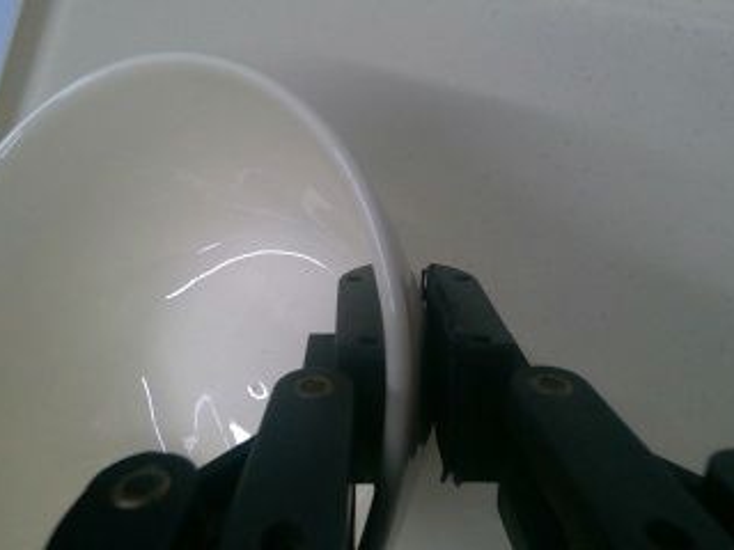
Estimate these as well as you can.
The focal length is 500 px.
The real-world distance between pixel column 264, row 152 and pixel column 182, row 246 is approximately 2 inches.
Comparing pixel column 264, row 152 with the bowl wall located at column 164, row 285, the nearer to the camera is pixel column 264, row 152.
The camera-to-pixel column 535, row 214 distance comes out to 5 inches.
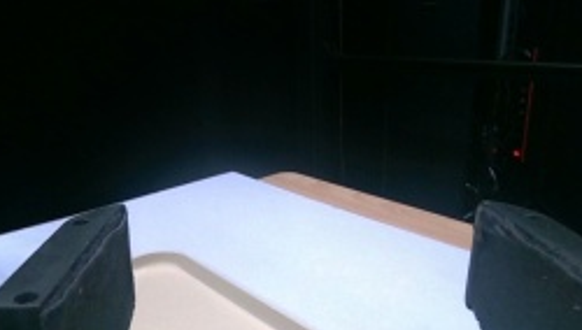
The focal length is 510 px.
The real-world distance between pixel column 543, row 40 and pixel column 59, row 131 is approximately 63 inches.
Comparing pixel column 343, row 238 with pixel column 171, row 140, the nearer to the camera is pixel column 343, row 238.
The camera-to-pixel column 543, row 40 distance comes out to 71 inches.
